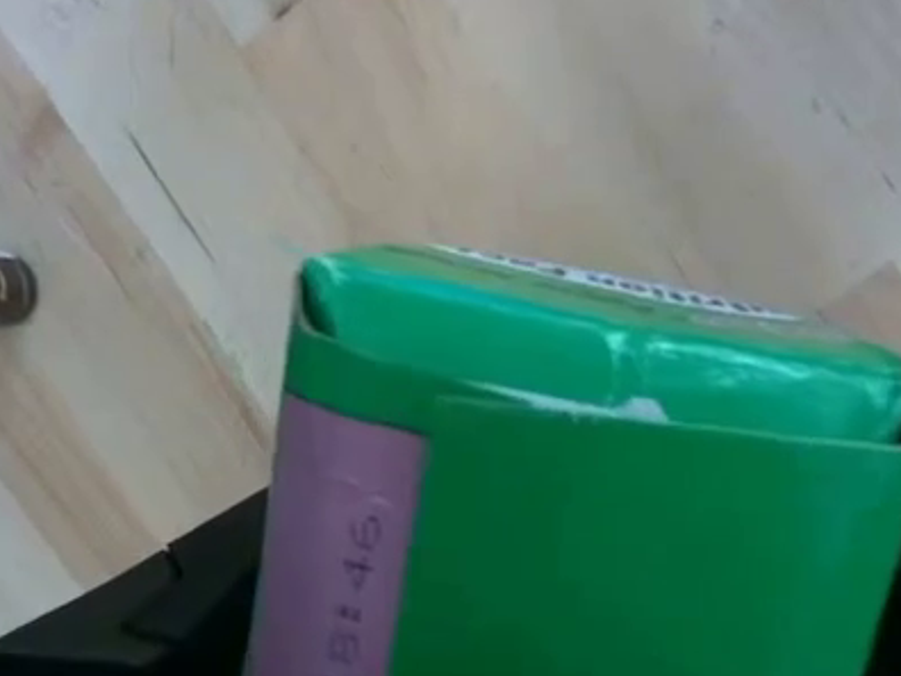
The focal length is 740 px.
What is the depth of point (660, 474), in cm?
5.3
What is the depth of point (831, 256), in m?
0.15
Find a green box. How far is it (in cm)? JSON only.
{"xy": [599, 529], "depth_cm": 5.4}
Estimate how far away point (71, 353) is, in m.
0.19
